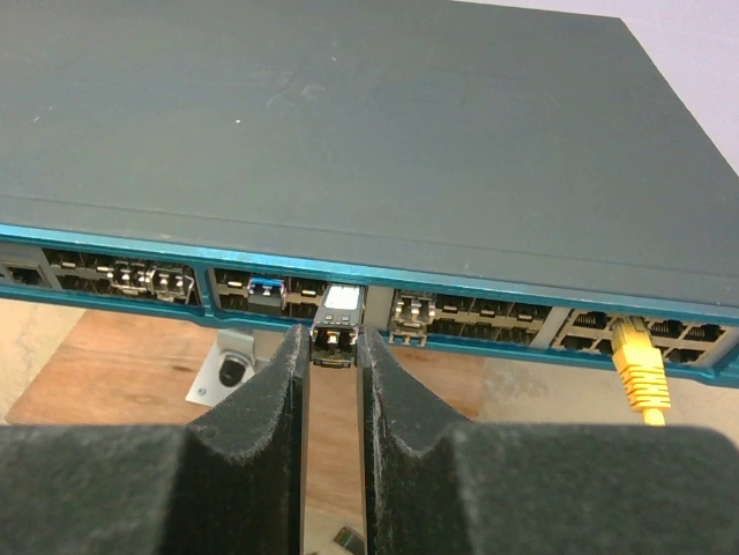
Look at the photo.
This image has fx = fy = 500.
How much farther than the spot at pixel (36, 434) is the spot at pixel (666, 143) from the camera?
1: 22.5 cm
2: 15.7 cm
1

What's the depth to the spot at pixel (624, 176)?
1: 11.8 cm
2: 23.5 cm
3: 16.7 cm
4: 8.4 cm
2

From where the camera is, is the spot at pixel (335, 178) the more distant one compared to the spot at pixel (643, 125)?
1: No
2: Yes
1

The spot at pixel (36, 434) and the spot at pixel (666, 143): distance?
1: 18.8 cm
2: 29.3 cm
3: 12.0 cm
2

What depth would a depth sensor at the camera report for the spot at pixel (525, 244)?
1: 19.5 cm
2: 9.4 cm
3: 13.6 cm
1

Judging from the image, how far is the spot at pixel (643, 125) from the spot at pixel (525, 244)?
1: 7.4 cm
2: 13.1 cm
2

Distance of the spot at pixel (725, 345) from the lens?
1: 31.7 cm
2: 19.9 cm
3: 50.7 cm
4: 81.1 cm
2

